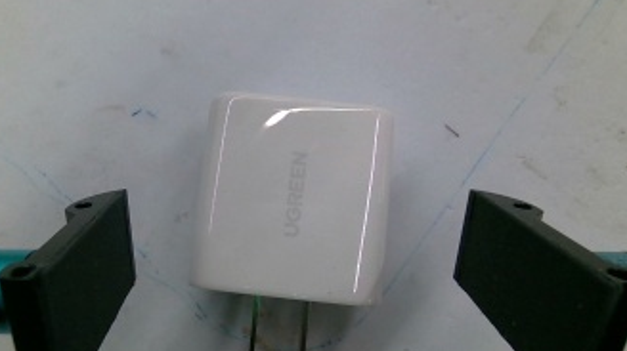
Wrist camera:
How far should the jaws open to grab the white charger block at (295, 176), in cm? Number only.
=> 4.4
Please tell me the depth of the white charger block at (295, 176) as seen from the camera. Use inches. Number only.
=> 3.9
